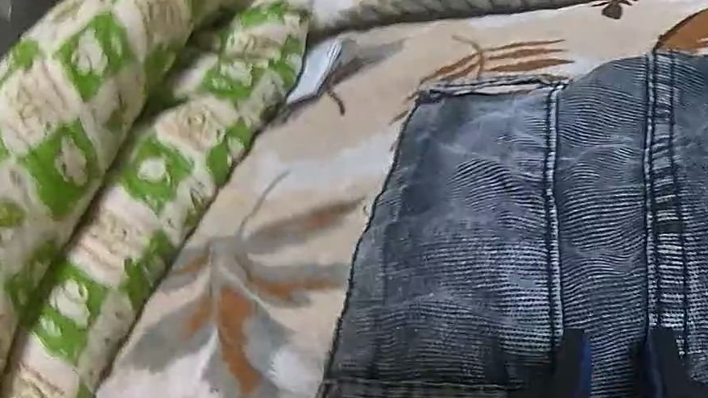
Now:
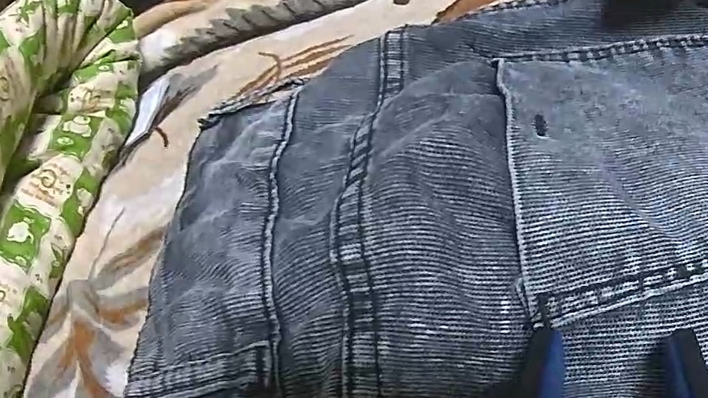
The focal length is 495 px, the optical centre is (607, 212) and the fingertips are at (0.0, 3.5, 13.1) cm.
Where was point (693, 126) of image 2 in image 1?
out of view
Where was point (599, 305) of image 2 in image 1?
out of view
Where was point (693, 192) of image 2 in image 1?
out of view
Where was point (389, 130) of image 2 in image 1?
[698, 171]
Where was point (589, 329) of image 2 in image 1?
out of view
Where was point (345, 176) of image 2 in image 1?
[647, 212]
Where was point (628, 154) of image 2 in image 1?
out of view
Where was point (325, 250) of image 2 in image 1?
[634, 297]
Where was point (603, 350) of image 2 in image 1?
out of view
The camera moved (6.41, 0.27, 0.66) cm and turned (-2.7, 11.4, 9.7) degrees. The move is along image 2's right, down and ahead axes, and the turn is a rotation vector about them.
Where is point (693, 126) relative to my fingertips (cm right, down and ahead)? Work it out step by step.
Same point in image 1: out of view, so can't triangulate
Depth by eye ≈ 16.3 cm
Right of the camera = (x − centre x) × depth ÷ focal length = (693 − 607) × 16.3 ÷ 495 = 2.8 cm
Down from the camera = (y − centre y) × depth ÷ focal length = (126 − 212) × 16.3 ÷ 495 = -2.8 cm
Offset = (right, down, depth) − fingertips = (2.8, -2.8, 16.3) − (0.0, 3.5, 13.1) = (2.8, -6.3, 3.2) cm
Is that point where the fingertips would close? no
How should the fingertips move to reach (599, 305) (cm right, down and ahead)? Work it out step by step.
Same point in image 1: out of view, so can't triangulate
Depth by eye ≈ 11.9 cm
Right of the camera = (x − centre x) × depth ÷ focal length = (599 − 607) × 11.9 ÷ 495 = -0.2 cm
Down from the camera = (y − centre y) × depth ÷ focal length = (305 − 212) × 11.9 ÷ 495 = 2.2 cm
Offset = (right, down, depth) − fingertips = (-0.2, 2.2, 11.9) − (0.0, 3.5, 13.1) = (-0.2, -1.3, -1.2) cm
Is that point where the fingertips would close? maybe
